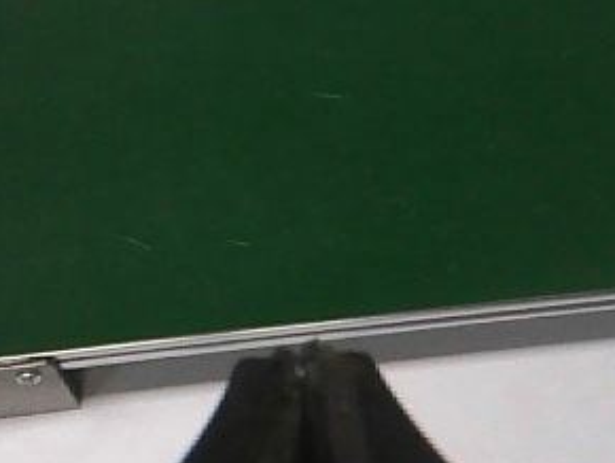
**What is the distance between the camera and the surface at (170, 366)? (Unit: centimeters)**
Roughly 39.4cm from the viewpoint.

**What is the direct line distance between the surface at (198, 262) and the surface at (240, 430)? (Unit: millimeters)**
Roughly 236mm in a straight line.

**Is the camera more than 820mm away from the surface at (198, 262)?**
no

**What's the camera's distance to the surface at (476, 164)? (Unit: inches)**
That's 13.9in.

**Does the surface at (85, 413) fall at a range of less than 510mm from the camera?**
yes

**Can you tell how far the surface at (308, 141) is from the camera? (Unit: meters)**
I'd say 0.352m.

